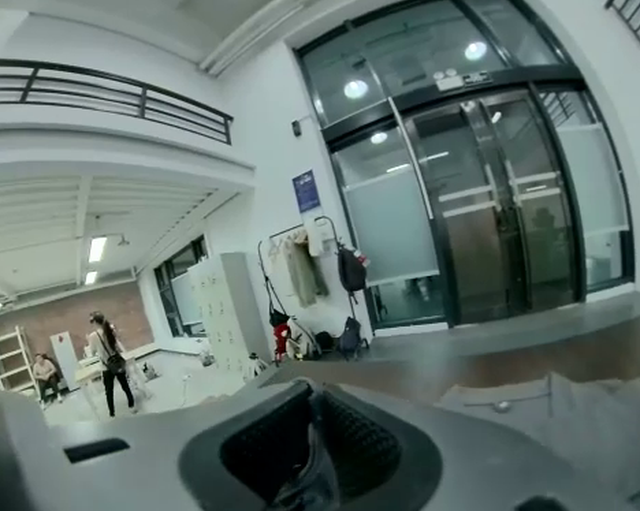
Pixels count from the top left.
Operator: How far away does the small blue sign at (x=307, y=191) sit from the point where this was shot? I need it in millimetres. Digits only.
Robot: 2382
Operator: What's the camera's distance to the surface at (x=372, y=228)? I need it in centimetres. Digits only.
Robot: 242.8
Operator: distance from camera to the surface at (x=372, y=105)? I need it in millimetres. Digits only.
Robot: 2177
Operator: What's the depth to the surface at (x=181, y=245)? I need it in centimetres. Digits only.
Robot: 417.2
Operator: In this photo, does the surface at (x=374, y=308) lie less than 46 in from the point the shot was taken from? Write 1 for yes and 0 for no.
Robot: 0
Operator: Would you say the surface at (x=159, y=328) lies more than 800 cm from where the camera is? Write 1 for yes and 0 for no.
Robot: 0
